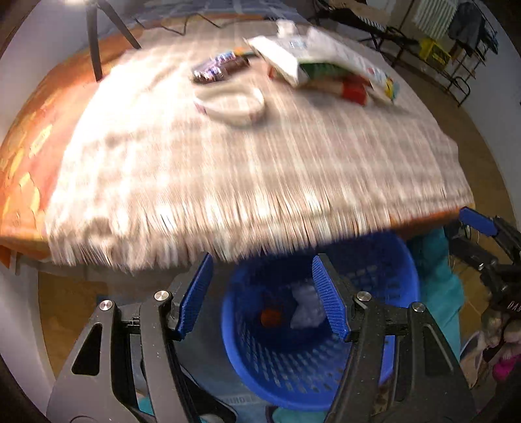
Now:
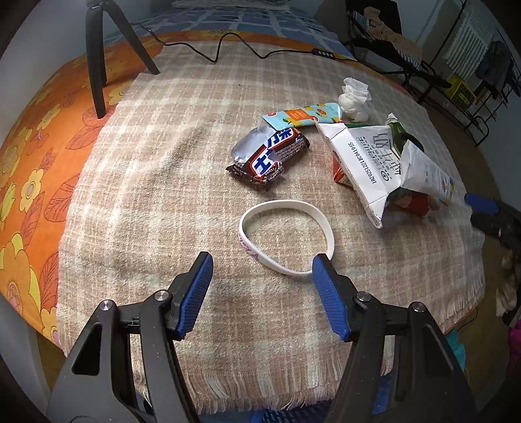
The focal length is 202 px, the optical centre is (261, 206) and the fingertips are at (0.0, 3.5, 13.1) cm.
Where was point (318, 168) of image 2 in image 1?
[256, 73]
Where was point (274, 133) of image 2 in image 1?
[221, 57]
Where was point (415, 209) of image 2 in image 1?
[353, 97]
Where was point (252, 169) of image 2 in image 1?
[205, 75]
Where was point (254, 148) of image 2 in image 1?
[207, 66]
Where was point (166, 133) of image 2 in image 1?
[148, 73]
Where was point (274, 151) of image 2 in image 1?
[221, 65]
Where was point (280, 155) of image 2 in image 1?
[225, 66]
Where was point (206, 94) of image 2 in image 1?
[176, 51]
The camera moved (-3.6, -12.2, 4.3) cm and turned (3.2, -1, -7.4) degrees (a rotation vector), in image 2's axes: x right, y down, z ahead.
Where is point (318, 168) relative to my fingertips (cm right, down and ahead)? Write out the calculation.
In image 1: (256, 73)
Lens distortion: too large to triangulate
Estimated depth ≈ 18.7 cm
Right of the camera ≈ 5.6 cm
Down from the camera ≈ -3.7 cm
From the fingertips = (right, down, depth) - fingertips = (5.6, -3.7, 18.7) - (0.0, 3.5, 13.1) = (5.6, -7.2, 5.6) cm
Between the fingers? no
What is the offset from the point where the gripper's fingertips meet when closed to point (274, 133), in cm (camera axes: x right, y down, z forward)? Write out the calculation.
In image 1: (221, 57)
Lens distortion: too large to triangulate
Estimated depth ≈ 18.5 cm
Right of the camera ≈ 1.3 cm
Down from the camera ≈ -7.0 cm
From the fingertips = (right, down, depth) - fingertips = (1.3, -7.0, 18.5) - (0.0, 3.5, 13.1) = (1.3, -10.5, 5.4) cm
Between the fingers? no
